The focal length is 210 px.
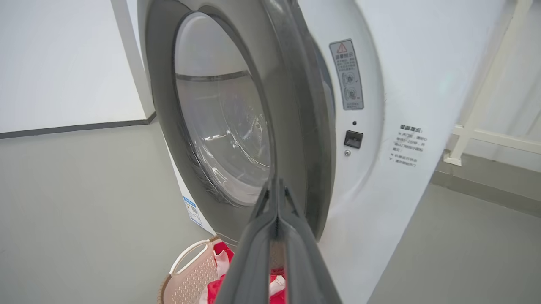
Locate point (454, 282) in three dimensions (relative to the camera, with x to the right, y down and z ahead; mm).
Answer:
(532, 324, 563)

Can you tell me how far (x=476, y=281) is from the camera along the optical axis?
0.558 meters

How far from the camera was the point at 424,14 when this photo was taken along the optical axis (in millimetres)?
180

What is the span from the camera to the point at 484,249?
0.641 metres

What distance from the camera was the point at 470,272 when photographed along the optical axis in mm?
583

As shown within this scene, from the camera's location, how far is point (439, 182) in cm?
92.4

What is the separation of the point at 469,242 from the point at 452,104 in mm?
763

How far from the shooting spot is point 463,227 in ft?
2.363

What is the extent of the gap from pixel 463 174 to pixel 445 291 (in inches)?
22.35

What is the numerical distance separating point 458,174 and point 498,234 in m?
0.277

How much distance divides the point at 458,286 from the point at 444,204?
1.240ft

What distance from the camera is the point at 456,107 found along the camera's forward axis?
19.0cm

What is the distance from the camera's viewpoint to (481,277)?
0.567m

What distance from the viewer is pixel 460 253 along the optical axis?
64.0 centimetres

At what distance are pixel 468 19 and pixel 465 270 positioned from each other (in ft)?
2.419

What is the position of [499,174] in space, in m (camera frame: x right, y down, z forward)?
(1.001, 0.023, 0.848)

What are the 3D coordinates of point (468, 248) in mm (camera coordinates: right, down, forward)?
(654, 263, 649)
